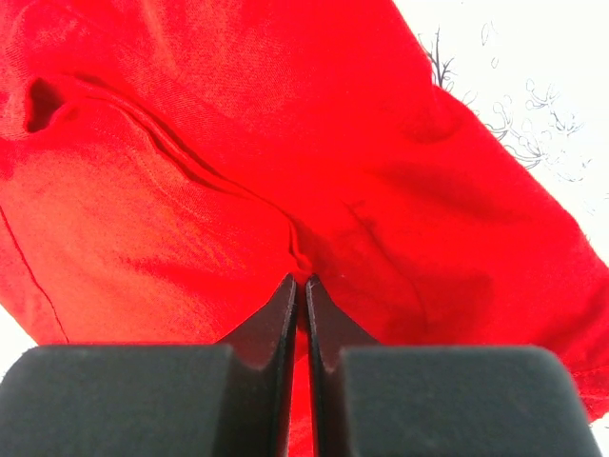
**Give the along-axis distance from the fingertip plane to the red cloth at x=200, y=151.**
1.4 in.

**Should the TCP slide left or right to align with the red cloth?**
Left.

